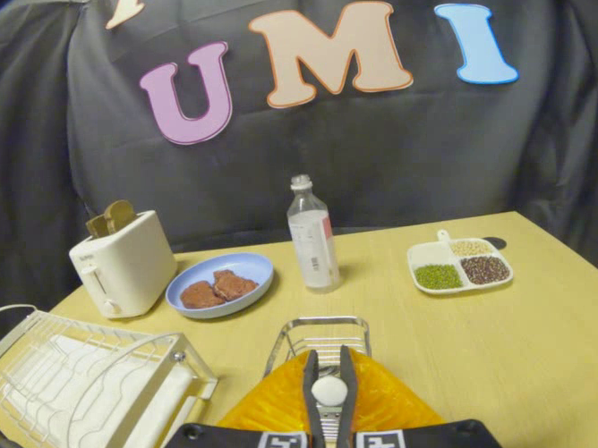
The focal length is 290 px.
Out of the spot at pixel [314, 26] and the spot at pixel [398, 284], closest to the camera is the spot at pixel [398, 284].
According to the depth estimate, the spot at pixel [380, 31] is 54 centimeters from the camera.
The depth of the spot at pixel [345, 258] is 53 centimeters.
